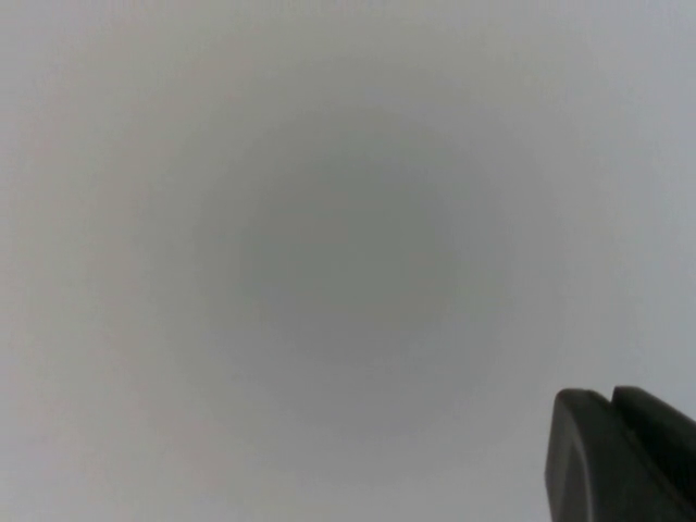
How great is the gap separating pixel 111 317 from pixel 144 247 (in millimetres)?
57

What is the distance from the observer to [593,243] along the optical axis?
49.2 cm

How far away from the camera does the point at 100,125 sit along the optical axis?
461 millimetres

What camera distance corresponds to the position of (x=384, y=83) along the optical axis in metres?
0.467

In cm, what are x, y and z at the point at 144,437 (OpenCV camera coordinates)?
(-15.4, 12.7, 49.6)

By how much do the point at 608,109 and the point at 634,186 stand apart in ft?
0.195

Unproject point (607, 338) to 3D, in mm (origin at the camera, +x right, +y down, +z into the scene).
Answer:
(194, 54, 505)

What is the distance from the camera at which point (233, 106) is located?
464 mm

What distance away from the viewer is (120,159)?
465 mm

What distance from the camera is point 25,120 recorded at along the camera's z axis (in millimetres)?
457

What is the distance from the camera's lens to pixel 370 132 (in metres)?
0.472

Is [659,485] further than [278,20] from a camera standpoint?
No

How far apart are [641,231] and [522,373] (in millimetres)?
137

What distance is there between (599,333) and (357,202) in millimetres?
209

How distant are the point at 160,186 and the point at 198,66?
0.087 metres

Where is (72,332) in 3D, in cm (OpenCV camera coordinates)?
(-20.1, 4.6, 48.2)

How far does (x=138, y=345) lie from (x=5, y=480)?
0.143 m

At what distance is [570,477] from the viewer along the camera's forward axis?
0.104 metres

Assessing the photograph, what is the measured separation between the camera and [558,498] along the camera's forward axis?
11.0 cm

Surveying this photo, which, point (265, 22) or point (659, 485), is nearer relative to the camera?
point (659, 485)

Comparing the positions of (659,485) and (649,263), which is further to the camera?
(649,263)
